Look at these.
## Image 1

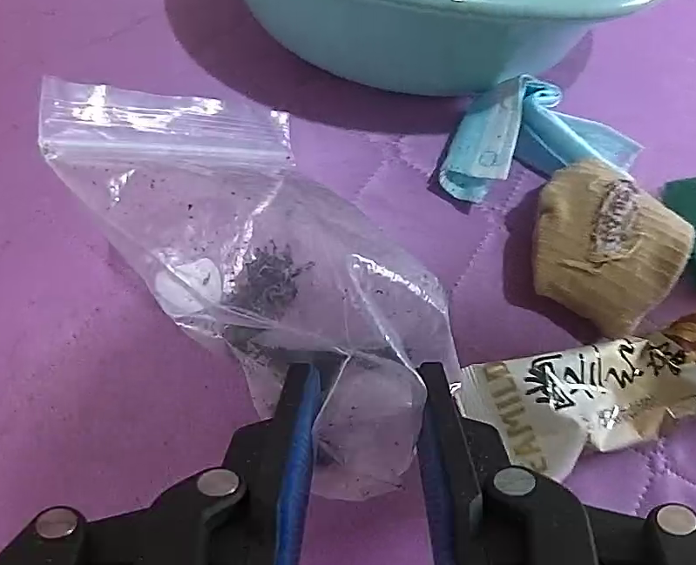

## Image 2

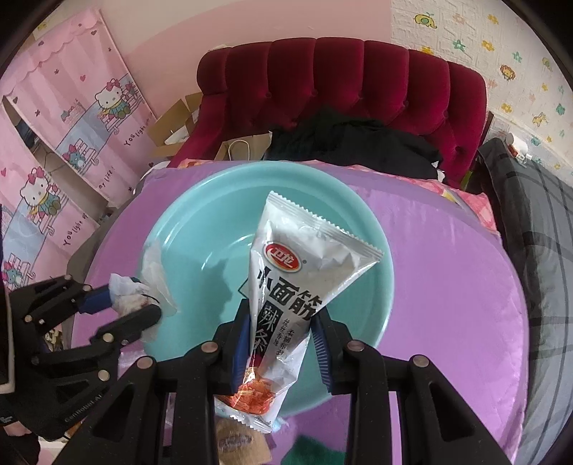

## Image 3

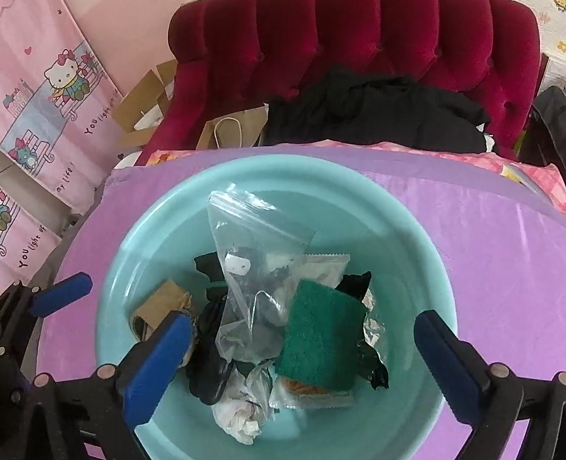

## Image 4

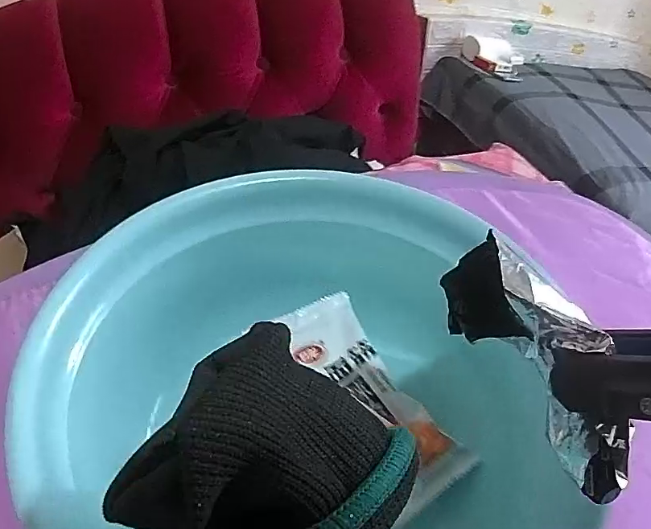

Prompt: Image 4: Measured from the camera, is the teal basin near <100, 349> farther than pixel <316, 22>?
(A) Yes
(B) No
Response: (B) No

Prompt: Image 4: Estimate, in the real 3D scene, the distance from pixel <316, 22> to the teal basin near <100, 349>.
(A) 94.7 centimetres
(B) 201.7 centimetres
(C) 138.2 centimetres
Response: (A) 94.7 centimetres

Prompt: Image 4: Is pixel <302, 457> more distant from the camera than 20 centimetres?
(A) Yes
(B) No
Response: (B) No

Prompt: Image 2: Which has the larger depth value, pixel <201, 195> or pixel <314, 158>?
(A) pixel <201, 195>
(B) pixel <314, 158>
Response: (B) pixel <314, 158>

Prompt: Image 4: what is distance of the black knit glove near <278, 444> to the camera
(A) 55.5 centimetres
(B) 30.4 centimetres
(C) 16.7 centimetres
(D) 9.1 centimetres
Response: (D) 9.1 centimetres

